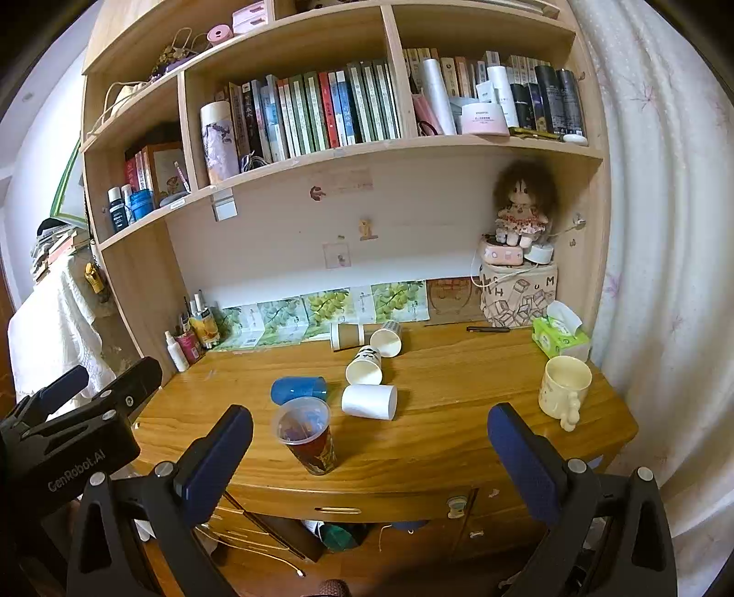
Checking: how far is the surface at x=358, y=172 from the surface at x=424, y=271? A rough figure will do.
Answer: approximately 13 inches
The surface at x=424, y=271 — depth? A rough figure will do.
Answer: approximately 30 inches
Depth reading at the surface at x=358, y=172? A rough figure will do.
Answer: approximately 25 inches
